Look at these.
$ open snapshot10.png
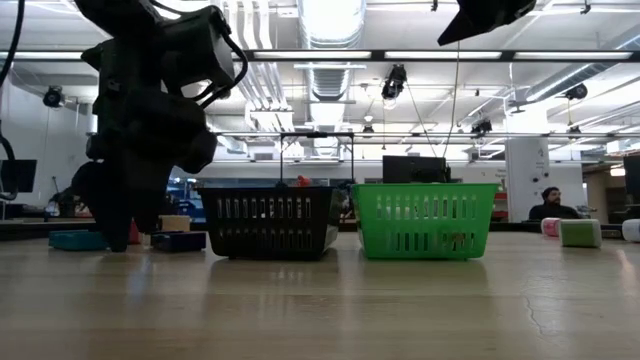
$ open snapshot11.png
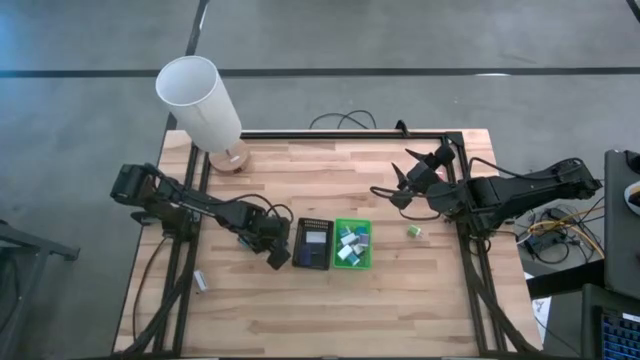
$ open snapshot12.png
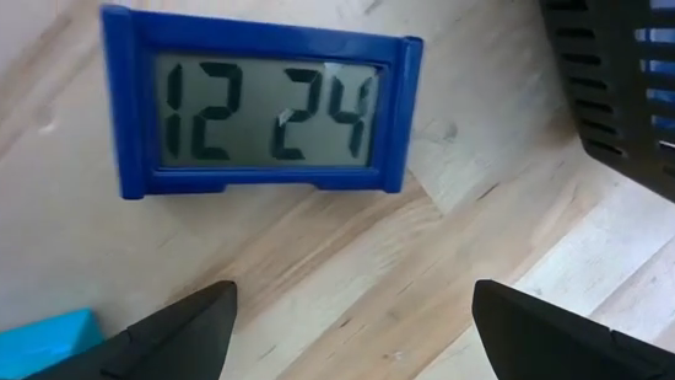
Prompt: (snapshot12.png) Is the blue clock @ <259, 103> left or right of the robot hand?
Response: left

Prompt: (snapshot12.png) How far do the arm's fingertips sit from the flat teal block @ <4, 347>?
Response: approximately 3.3 inches

